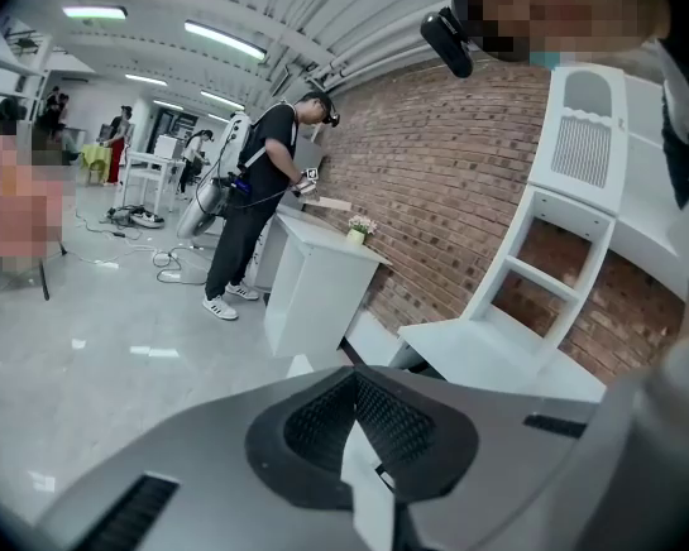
Prompt: Need depth of point (178, 211) from the camera. [cm] Round it.
Response: approximately 239 centimetres

Prompt: Check whether the camera can see a person.
Response: yes

